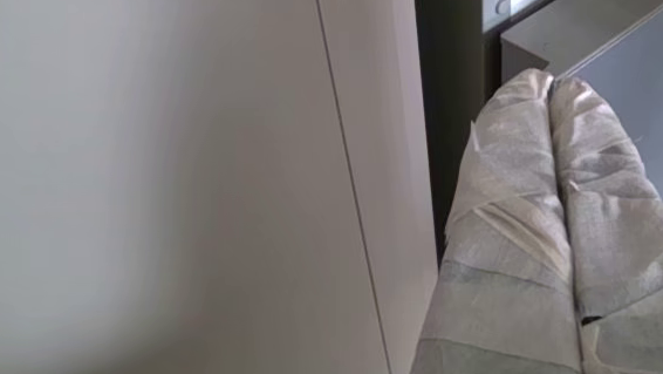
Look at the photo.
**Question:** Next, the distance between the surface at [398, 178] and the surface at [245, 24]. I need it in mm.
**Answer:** 196

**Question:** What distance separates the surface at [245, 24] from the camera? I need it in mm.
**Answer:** 375

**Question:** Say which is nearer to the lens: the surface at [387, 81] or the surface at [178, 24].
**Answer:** surface at [178, 24]

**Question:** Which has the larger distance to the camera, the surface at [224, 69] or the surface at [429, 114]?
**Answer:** surface at [429, 114]

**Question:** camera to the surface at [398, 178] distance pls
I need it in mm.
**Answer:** 535

